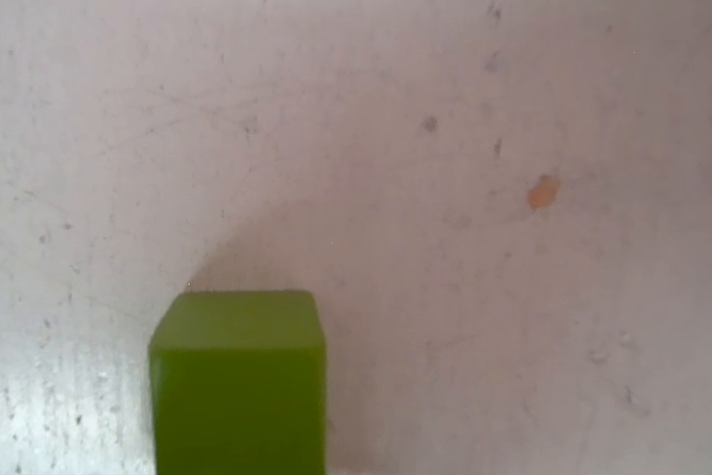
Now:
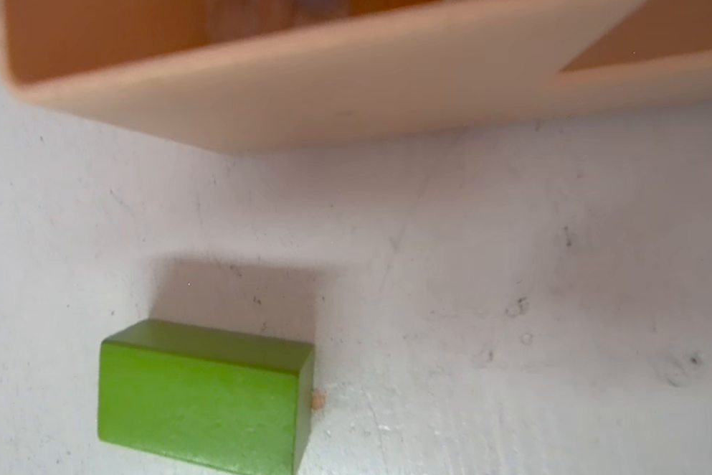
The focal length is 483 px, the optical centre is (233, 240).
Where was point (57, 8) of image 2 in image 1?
out of view
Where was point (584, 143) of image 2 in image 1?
out of view
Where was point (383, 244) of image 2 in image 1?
out of view
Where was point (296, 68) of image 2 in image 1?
out of view
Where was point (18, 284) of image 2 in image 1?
out of view
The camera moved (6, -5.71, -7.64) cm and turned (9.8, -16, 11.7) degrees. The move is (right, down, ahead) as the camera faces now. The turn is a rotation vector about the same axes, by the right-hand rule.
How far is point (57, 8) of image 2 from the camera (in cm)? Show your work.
In image 1: out of view, so can't triangulate
Depth: about 8.2 cm
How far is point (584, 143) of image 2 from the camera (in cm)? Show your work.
In image 1: out of view, so can't triangulate
Depth: about 12.8 cm
